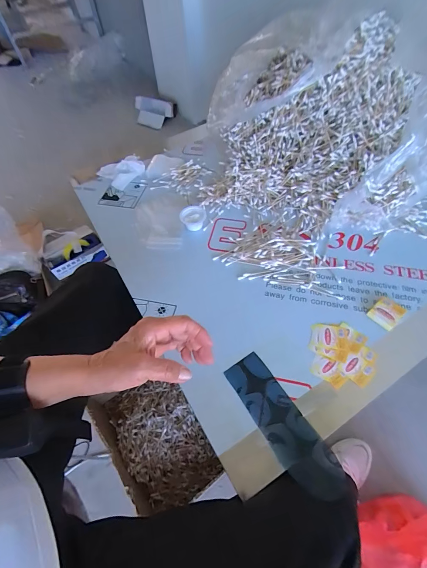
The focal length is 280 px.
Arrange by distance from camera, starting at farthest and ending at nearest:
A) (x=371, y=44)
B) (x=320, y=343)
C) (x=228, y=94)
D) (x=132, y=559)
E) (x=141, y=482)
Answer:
(x=141, y=482) → (x=228, y=94) → (x=371, y=44) → (x=320, y=343) → (x=132, y=559)

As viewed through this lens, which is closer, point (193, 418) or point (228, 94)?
point (228, 94)

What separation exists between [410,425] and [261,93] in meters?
0.952

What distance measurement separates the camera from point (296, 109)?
1.856 ft

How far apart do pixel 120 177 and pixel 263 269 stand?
1.381ft

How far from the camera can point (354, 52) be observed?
1.596 ft

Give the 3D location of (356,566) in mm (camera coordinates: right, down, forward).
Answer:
(159, 313, 309)

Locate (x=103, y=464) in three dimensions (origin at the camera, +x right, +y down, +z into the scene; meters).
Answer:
(-0.294, 0.481, 0.744)

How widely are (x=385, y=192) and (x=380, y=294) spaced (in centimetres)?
19.4

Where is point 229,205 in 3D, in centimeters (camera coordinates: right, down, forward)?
(3.5, -17.0, 60.7)

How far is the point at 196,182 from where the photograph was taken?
2.163ft

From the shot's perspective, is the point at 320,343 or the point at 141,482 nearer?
the point at 320,343

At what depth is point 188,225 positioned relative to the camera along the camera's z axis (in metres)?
0.579

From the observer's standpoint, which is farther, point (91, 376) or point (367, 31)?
point (367, 31)

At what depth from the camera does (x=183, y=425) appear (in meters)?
0.726

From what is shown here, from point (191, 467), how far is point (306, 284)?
1.784 ft

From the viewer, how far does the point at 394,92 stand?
0.542m

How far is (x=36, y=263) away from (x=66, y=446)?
33.06 inches

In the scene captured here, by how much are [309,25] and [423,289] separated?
49.7cm

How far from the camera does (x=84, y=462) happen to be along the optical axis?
2.413 feet

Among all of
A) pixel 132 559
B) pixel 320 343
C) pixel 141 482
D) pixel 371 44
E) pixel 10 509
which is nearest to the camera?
pixel 10 509

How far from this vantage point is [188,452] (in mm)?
701

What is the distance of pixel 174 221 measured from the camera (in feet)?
1.949
